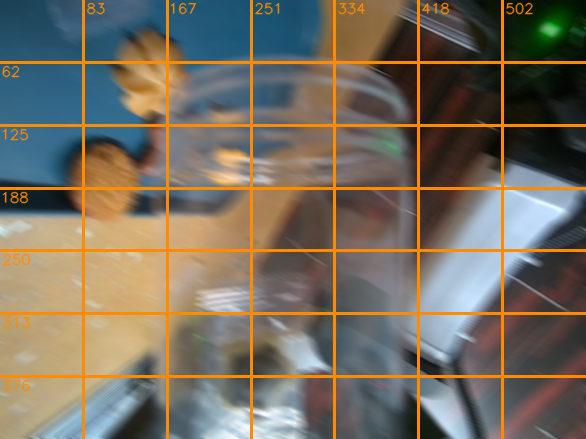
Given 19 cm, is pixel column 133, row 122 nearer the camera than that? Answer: Yes.
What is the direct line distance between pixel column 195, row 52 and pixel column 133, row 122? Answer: 6.0 cm.
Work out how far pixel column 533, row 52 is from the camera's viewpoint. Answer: 16.5 cm.
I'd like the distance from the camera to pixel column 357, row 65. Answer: 51.3 cm.
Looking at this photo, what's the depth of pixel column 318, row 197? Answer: 6.6 cm.
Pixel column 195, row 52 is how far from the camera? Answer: 16.4 cm.
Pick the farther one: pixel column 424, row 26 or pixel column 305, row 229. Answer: Pixel column 424, row 26.
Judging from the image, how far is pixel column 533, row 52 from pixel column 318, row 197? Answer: 19.0 cm.
